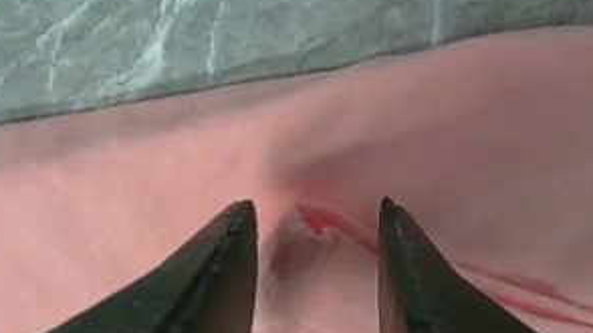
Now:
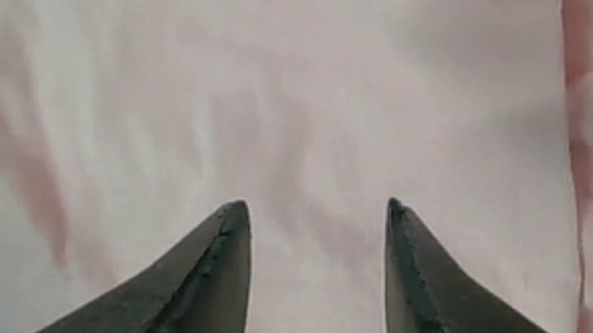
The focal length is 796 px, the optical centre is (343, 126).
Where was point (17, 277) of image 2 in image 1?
out of view
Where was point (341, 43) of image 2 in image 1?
out of view
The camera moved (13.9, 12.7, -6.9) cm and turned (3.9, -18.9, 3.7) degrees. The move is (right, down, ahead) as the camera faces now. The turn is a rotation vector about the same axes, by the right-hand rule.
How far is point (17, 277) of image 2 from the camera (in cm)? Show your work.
In image 1: out of view, so can't triangulate
Estimated depth ≈ 30.5 cm
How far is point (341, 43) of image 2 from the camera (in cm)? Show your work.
In image 1: out of view, so can't triangulate
Estimated depth ≈ 21.6 cm
